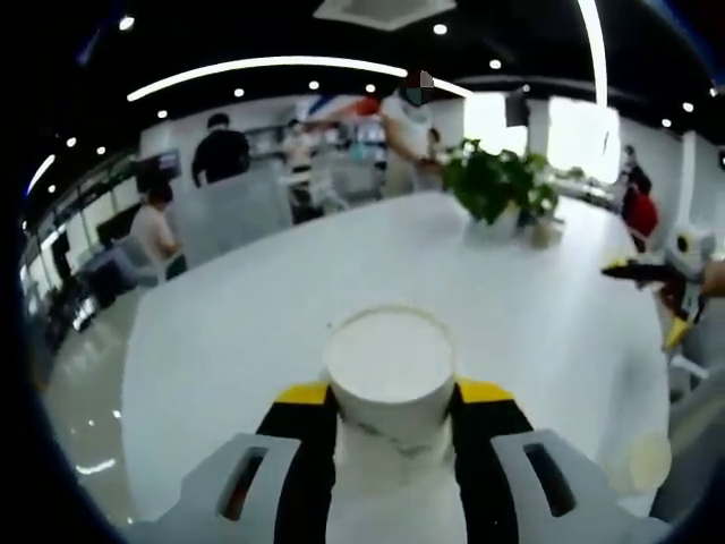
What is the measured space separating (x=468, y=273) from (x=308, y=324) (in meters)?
0.357

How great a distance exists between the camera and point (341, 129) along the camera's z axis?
167.66 inches

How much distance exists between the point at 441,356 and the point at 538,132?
5.917 meters

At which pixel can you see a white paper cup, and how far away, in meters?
(390, 365), 0.085 meters

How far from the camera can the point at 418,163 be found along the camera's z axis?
1249 mm

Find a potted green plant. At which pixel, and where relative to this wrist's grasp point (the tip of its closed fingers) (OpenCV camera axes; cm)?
(496,187), offset (29.5, -29.4, 44.3)

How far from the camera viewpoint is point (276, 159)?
13.207ft

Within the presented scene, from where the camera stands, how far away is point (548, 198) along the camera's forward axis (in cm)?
57.6

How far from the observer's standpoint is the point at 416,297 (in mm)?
461

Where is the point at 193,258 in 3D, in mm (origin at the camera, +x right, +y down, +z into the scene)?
(-683, -70, 647)

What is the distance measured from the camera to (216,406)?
248 millimetres

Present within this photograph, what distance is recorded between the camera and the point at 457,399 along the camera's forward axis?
3.54 inches

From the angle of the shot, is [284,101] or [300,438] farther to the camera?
[284,101]

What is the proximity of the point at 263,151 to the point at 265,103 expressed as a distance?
104.6 cm

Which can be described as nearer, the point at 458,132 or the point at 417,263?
the point at 417,263

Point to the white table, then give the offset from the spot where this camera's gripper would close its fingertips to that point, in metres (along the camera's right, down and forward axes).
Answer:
[249,317], offset (-0.271, 0.027, 0.298)

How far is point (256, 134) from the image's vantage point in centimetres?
356.2

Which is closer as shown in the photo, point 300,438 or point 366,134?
point 300,438

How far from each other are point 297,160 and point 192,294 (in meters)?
3.799

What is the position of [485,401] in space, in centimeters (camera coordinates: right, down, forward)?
(3.6, 4.5, 7.6)
